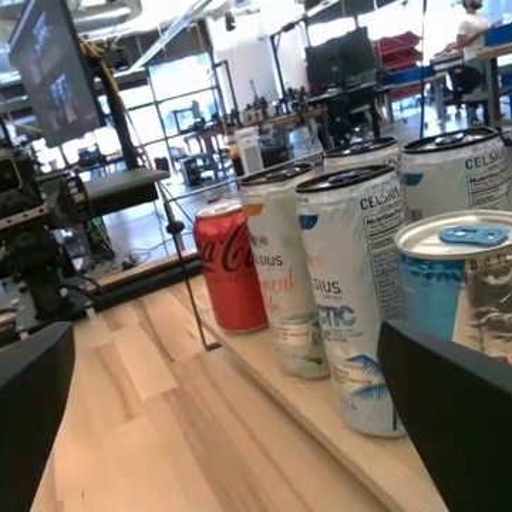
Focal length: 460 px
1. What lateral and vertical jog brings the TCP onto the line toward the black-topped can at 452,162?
right 141 mm, then up 15 mm
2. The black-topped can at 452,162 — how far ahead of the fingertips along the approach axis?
169 mm
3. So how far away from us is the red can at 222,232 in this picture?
417 mm
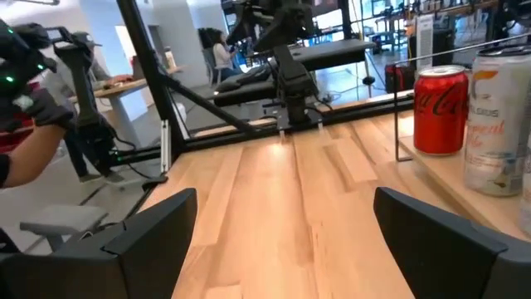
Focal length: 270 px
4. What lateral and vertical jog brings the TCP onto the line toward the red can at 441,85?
right 226 mm, then up 12 mm
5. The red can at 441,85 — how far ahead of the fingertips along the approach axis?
267 mm
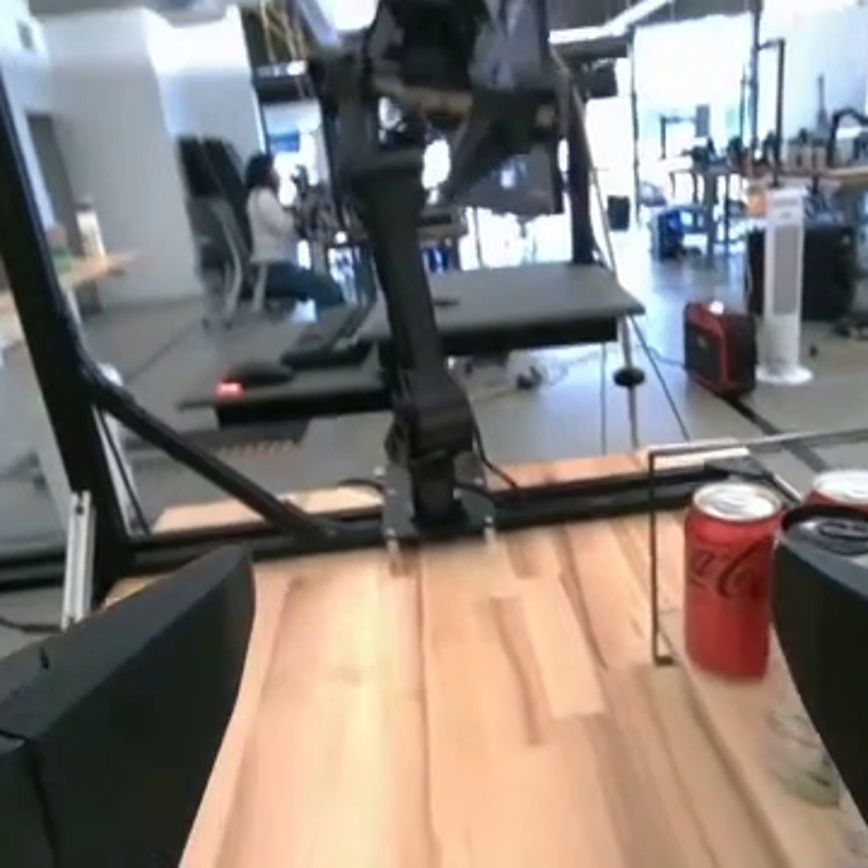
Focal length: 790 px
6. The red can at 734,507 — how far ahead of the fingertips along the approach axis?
354 mm
